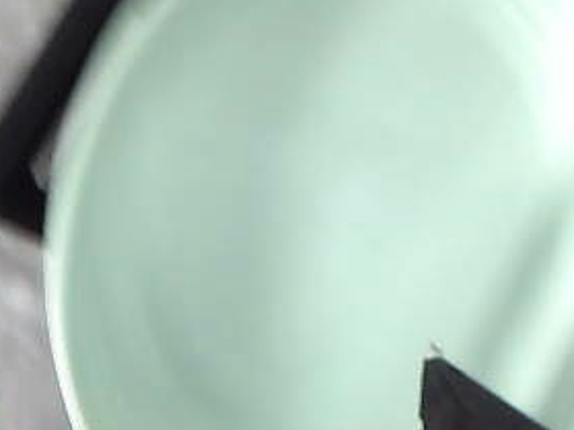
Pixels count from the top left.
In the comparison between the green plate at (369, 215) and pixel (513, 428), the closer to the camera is pixel (513, 428).
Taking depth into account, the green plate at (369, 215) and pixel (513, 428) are 172 mm apart.
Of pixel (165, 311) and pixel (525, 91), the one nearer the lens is pixel (165, 311).
